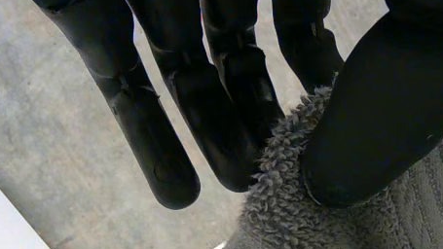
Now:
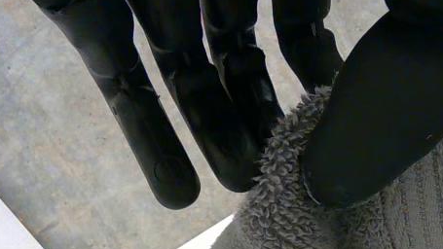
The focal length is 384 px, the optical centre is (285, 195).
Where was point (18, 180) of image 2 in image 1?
[36, 194]
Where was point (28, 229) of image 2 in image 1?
[46, 242]
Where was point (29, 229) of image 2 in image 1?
[47, 242]
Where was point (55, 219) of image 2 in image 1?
[73, 232]
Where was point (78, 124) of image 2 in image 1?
[96, 138]
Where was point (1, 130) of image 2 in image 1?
[21, 145]
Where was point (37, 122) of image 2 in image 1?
[56, 136]
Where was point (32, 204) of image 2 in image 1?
[50, 218]
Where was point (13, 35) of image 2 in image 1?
[33, 52]
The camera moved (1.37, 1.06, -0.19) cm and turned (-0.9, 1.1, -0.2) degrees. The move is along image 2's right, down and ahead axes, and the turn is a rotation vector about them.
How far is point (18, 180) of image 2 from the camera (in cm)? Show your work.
Match in image 1: (36, 194)
Lens distortion: small
Corrected for the turn = (36, 194) rotated by (0.9, -1.1, 0.2) degrees = (25, 187)
Disparity in x = 25 - 18 = 7 px, too small to triangulate
Depth by eye: about 55.5 cm
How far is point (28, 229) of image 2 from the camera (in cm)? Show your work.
Match in image 1: (46, 242)
Lens distortion: small
Corrected for the turn = (46, 242) rotated by (0.9, -1.1, 0.2) degrees = (36, 236)
Disparity in x = 36 - 28 = 8 px, too small to triangulate
Depth by eye: about 57.1 cm
